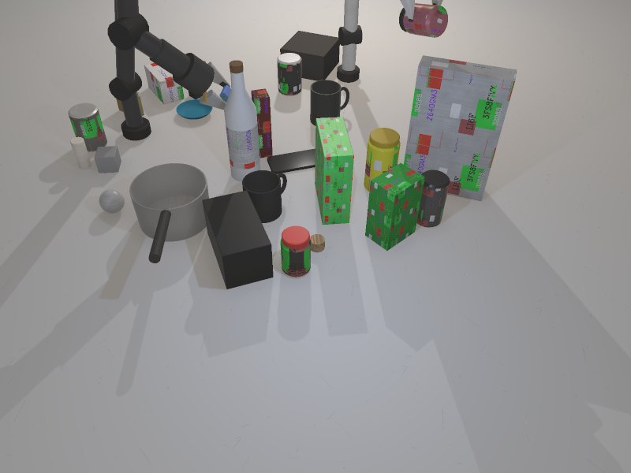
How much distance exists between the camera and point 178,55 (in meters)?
1.22

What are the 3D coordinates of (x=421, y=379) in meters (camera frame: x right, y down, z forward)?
(0.190, 0.256, 0.988)

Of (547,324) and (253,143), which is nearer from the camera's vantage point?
(547,324)

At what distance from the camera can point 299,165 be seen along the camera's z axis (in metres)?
1.44

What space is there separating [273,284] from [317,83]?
0.69m

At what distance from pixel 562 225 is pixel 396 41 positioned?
41.12 inches

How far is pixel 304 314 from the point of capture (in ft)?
3.58

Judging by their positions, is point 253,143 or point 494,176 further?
point 494,176

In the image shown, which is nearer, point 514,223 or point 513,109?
point 514,223

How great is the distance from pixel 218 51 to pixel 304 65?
0.36 metres

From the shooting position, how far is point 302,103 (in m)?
1.69

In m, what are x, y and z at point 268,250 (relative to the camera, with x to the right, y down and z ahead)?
(-0.094, 0.028, 1.105)

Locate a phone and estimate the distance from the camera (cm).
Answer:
[292, 161], 145.6 cm

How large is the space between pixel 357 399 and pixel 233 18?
170.0 cm

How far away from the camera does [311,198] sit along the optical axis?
135.8cm

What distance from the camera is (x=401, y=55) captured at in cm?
194.1

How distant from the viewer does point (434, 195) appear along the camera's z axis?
1214mm

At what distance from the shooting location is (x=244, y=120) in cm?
128.1
